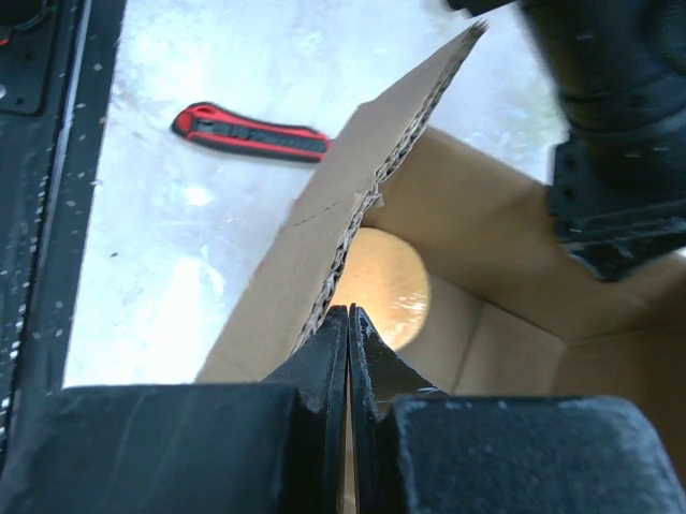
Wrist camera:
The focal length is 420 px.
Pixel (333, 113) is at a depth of 41.4 cm.
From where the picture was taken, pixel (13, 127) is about 37.9 cm away.
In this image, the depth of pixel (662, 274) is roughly 25.6 cm.
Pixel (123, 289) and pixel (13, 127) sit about 17.3 cm from each other.
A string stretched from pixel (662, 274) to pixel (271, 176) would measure 31.8 cm.
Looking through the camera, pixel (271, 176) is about 40.3 cm away.
